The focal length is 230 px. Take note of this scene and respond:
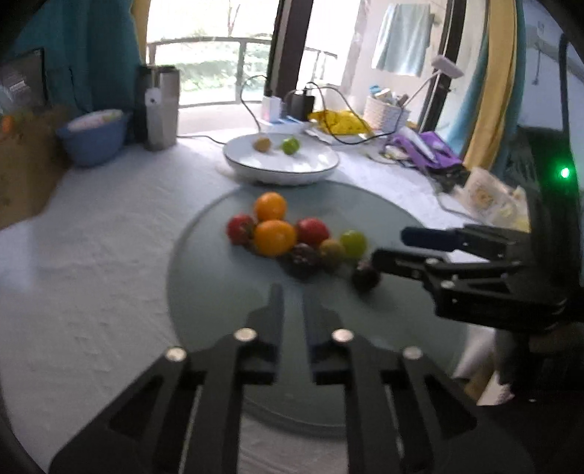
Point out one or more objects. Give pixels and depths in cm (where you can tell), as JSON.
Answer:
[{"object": "dark plum", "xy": [364, 278], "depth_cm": 17.8}, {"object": "round glass mat", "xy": [219, 311]}]

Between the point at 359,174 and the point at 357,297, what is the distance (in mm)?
257

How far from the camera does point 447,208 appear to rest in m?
0.343

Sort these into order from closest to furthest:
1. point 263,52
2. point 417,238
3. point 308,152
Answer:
point 417,238, point 308,152, point 263,52

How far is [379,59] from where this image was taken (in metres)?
1.263

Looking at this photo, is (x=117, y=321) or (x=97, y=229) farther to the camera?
(x=97, y=229)

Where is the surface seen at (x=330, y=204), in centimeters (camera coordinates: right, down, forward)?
(4.9, -4.2, 28.5)

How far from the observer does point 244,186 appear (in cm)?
28.7

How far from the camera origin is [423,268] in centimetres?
12.4

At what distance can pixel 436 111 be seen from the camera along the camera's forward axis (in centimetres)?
83.5

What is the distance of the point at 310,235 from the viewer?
20.3 centimetres

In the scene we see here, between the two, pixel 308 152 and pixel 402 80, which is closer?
pixel 308 152

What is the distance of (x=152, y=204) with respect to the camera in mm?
235

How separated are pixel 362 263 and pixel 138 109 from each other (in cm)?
43.9

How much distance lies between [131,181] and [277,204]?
228 millimetres

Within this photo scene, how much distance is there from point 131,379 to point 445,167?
0.640m

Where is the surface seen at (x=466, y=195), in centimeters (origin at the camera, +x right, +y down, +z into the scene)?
(36.1, -8.4, 36.1)

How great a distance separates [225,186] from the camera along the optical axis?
0.938 ft
